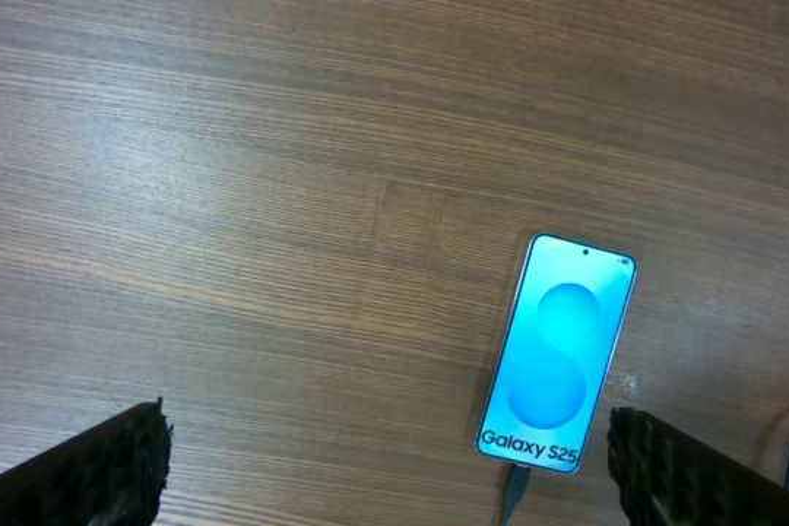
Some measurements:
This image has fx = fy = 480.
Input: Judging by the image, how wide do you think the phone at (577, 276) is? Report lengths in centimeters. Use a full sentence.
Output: From the image, the width of the phone at (577, 276) is estimated at 6.9 cm.
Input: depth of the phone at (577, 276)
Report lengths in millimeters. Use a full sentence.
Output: The phone at (577, 276) sits 297 mm from the camera.
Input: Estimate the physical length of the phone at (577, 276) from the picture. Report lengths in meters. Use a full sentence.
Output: The real-world length of the phone at (577, 276) comes to approximately 0.144 m.
